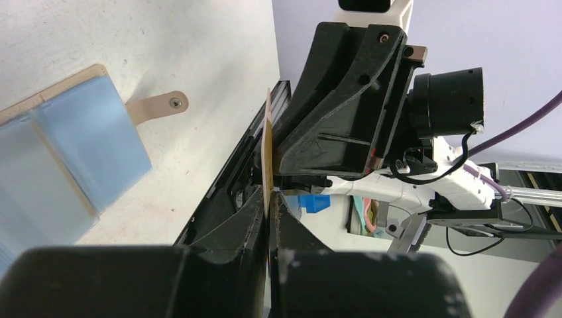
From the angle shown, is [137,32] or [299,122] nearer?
[299,122]

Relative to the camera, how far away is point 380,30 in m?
0.182

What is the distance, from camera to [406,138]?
29.7cm

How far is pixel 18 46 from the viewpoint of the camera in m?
0.176

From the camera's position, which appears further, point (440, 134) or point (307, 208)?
point (307, 208)

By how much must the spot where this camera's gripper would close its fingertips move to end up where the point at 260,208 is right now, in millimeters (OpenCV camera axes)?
(-2, 1, -37)

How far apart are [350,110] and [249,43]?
38.2 centimetres

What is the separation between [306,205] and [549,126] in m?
0.728

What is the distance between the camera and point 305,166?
16.6 centimetres

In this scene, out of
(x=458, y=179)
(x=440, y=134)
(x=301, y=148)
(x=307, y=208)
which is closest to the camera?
(x=301, y=148)

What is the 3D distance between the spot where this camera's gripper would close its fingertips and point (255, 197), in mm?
24

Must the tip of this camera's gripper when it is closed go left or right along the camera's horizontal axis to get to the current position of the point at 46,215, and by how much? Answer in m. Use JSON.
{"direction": "left", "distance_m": 0.154}

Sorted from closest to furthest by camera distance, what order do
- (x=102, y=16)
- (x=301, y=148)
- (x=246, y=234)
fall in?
(x=246, y=234)
(x=301, y=148)
(x=102, y=16)

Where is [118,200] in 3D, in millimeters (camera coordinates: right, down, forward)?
(-148, 35, 261)

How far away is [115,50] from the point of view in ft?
0.797

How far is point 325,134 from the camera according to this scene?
0.174 meters

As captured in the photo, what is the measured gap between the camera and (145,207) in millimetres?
297

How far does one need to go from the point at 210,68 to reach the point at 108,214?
23.2 centimetres

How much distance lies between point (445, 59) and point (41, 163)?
27.72 inches

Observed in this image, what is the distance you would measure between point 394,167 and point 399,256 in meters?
0.305

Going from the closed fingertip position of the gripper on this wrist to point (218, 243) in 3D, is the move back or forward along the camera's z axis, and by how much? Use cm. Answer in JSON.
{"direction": "back", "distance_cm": 7.2}

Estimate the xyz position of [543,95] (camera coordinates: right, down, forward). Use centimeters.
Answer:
(56.8, -14.5, 60.9)

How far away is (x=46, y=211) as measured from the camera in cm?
19.3

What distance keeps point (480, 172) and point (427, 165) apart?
0.503 ft

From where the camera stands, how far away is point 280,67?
729 millimetres

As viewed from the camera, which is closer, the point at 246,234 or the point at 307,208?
the point at 246,234

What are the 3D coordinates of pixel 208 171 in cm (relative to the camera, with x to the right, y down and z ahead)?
(-10.3, 1.2, 41.4)
